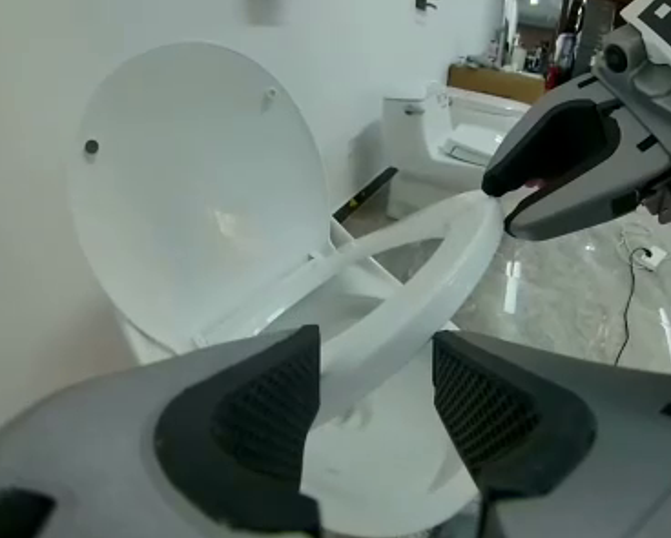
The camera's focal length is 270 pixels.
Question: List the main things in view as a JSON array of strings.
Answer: ["toilet with raised lid", "toilet seat", "second toilet", "gripper in the foreground", "second gripper", "black cable", "white wall", "shiny floor"]

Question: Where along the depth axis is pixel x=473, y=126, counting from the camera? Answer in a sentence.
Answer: That's 105.5 cm.

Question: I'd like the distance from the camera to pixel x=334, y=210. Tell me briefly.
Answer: 129.7 cm or so.

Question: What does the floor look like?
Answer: Shiny, greyish and marble-like

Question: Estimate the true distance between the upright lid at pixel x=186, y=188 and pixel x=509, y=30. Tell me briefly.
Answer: Roughly 644.4 cm in a straight line.

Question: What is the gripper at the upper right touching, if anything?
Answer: It is touching the edge of a partly raised white toilet seat.

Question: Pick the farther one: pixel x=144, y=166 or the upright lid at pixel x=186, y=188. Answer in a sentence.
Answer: The upright lid at pixel x=186, y=188 lies farther out.

